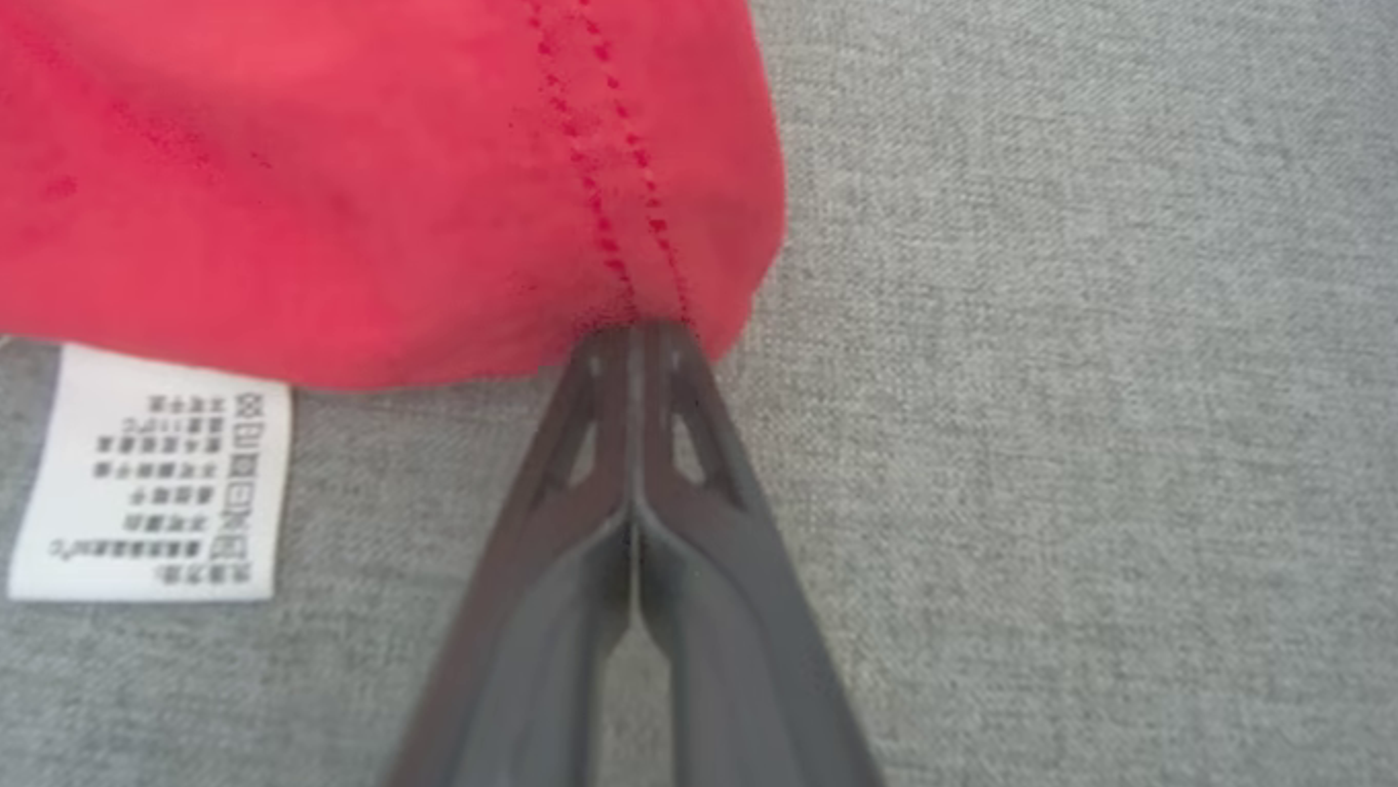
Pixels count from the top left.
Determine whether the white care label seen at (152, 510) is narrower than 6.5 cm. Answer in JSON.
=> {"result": true}
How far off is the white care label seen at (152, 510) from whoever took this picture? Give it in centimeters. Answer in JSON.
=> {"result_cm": 10.6}
